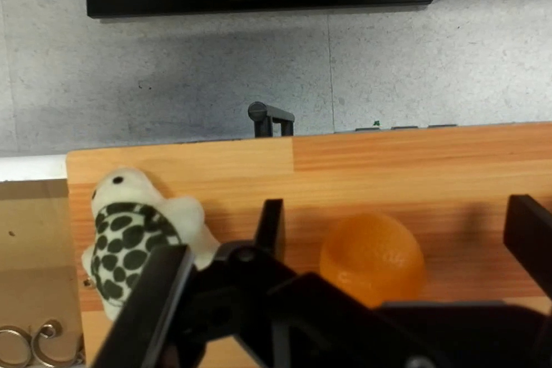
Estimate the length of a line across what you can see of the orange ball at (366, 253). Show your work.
True span: about 4.3 cm
Endpoints: (332, 231), (421, 288)
Apparent span = sqrt((421 - 332)^2 + (288 - 231)^2) = 106 px
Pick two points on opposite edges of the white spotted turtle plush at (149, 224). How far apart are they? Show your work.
True span: about 5.7 cm
Endpoints: (82, 263), (194, 199)
Apparent span = sqrt((194 - 82)^2 + (263 - 199)^2) = 129 px
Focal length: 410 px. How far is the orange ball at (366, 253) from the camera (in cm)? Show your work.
Depth = focal length * true span / apparent span = 410 * 4.3 / 106 = 16.6 cm
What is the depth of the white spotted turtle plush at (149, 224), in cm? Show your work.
Depth = focal length * true span / apparent span = 410 * 5.7 / 129 = 18.1 cm
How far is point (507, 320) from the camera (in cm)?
9.0
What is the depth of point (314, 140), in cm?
18.7
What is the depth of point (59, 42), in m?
0.798
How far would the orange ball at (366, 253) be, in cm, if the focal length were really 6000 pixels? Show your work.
Depth = focal length * true span / apparent span = 6000 * 4.3 / 106 = 243.4 cm
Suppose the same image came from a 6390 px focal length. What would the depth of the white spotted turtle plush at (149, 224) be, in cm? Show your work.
Depth = focal length * true span / apparent span = 6390 * 5.7 / 129 = 282.3 cm
